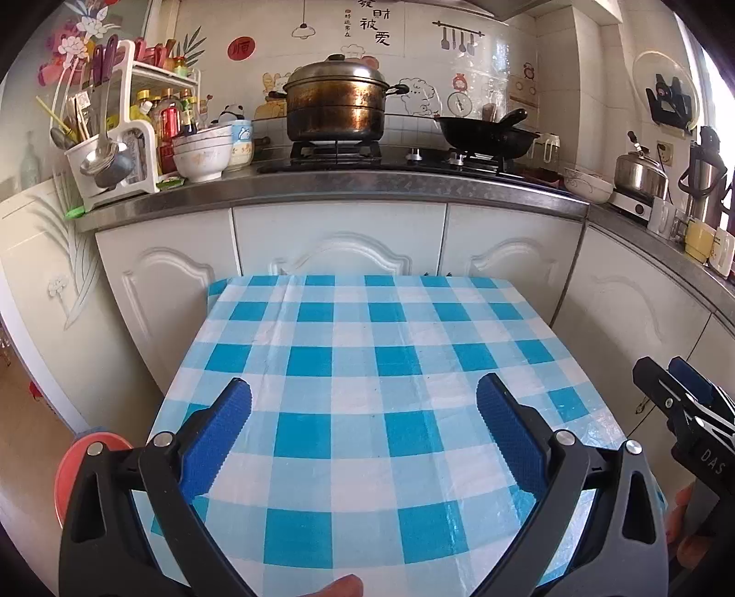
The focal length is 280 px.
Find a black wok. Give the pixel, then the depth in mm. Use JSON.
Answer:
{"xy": [487, 133], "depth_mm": 575}

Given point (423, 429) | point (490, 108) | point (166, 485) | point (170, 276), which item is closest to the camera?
point (166, 485)

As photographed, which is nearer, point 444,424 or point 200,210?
point 444,424

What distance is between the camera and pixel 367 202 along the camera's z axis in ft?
1.622

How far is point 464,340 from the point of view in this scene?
1.323 ft

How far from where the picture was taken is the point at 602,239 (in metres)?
0.489

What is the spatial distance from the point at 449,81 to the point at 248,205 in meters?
0.874

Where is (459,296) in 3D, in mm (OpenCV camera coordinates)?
(181, -6, 512)

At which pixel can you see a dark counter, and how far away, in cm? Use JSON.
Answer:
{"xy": [368, 184], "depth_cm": 45.2}

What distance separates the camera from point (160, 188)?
16.54 inches

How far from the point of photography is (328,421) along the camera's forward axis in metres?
0.277

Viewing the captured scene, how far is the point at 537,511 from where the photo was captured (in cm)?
4.1

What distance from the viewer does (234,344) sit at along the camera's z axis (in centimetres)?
36.8

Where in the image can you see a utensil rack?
(115, 138)

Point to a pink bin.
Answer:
[76, 469]

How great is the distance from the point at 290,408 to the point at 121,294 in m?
0.600

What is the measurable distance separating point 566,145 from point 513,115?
1.943ft

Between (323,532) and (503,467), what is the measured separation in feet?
0.610

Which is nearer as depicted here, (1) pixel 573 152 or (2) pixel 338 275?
(2) pixel 338 275

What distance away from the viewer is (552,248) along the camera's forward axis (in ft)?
1.907

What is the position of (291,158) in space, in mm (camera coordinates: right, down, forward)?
(-191, -376, 664)

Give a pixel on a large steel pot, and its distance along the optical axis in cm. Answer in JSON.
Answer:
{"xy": [336, 106], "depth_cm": 51.8}
